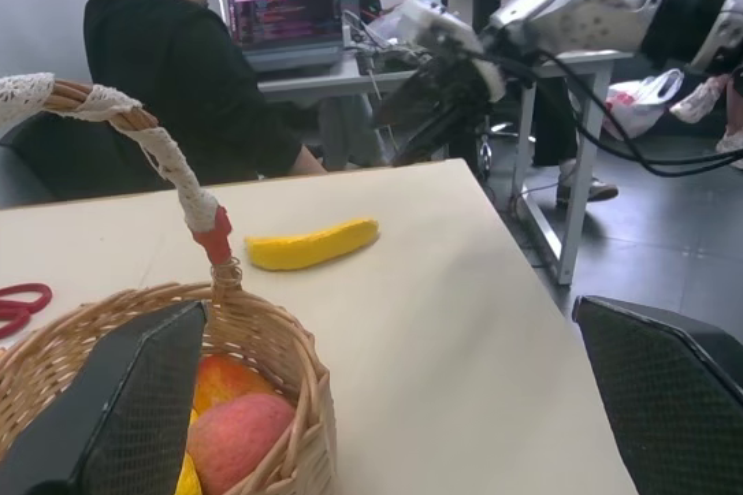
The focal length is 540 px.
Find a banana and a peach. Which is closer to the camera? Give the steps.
Banana: pixel (272, 253), depth ≈ 56.6 cm
Peach: pixel (237, 432), depth ≈ 27.5 cm
Comparison: 27.5 < 56.6
Closer to the camera: peach
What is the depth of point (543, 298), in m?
0.49
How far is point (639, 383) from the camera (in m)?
0.08
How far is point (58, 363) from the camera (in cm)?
34.7
